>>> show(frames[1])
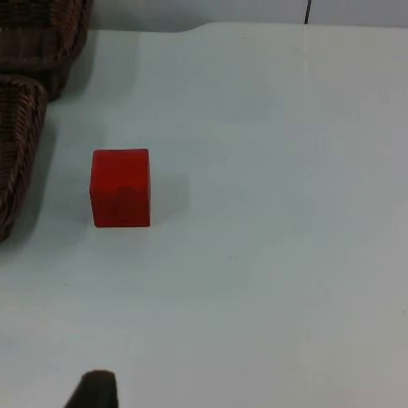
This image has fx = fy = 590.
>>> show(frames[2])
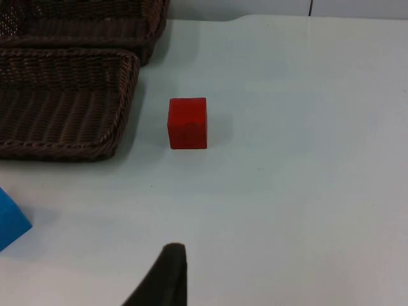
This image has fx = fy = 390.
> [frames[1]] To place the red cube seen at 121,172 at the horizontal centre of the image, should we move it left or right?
right
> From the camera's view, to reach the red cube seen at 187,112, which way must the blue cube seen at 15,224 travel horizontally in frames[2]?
right
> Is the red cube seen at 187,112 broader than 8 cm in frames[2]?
no
